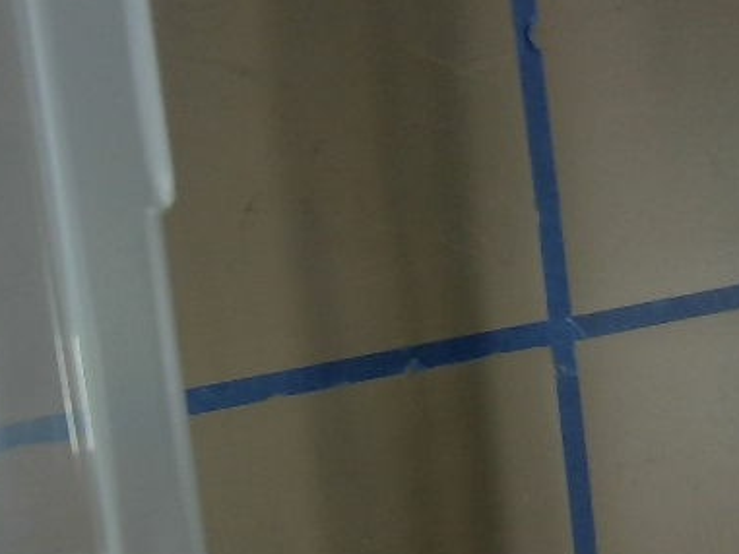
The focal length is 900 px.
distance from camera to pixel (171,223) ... 316 mm
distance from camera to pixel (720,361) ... 375 mm
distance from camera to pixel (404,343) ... 341 mm
